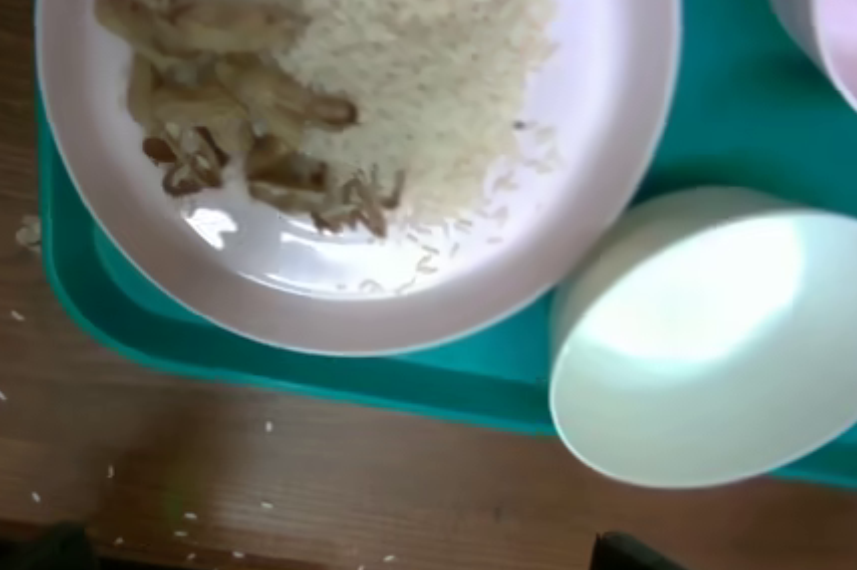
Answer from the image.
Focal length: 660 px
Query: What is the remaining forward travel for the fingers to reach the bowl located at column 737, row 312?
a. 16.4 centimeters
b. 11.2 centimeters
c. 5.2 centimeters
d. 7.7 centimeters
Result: a. 16.4 centimeters
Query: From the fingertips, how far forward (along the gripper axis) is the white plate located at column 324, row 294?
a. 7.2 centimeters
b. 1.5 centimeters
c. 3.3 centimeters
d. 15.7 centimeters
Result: d. 15.7 centimeters
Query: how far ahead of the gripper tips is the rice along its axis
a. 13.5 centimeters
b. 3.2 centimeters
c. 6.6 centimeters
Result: a. 13.5 centimeters
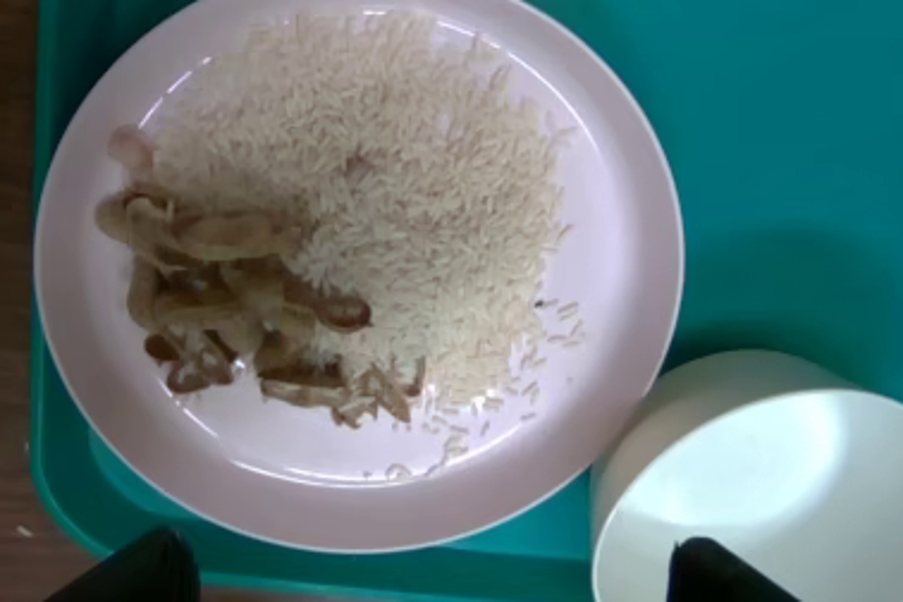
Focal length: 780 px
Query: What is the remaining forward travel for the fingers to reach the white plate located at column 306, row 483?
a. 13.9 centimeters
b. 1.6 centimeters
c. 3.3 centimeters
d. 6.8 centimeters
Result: a. 13.9 centimeters
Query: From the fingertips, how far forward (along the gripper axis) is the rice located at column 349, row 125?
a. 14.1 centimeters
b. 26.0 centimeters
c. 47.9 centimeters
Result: a. 14.1 centimeters
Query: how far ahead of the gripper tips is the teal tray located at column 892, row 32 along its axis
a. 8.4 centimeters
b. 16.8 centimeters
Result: b. 16.8 centimeters
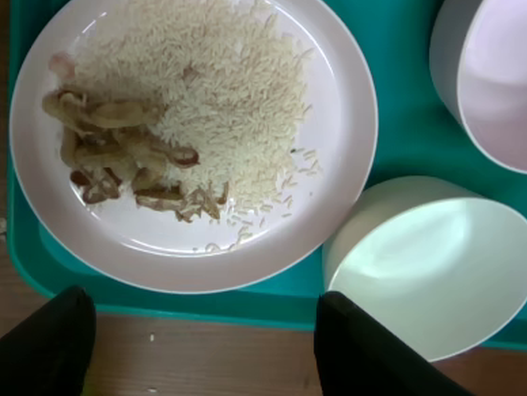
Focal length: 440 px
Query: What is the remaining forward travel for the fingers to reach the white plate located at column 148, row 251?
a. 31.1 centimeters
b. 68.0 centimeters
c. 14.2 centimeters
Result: c. 14.2 centimeters
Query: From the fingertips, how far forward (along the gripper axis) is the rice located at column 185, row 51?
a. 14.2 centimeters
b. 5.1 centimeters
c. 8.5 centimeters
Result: a. 14.2 centimeters
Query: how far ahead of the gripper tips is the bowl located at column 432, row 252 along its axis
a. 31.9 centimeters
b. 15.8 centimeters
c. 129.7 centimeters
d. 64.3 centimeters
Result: b. 15.8 centimeters
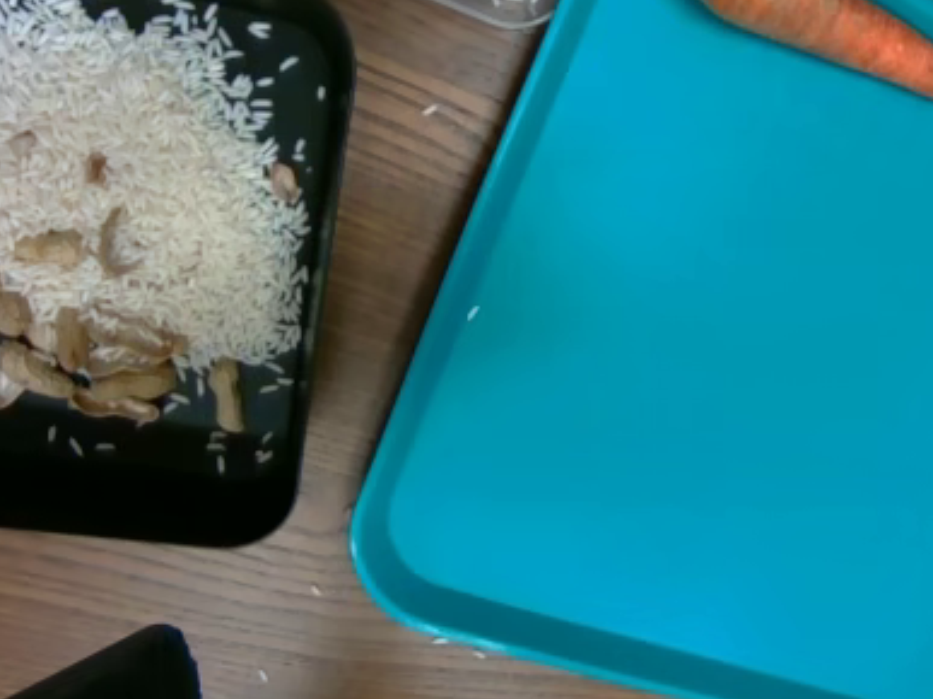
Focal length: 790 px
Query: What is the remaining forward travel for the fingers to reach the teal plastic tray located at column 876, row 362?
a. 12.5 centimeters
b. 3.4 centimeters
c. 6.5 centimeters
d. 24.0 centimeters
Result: d. 24.0 centimeters
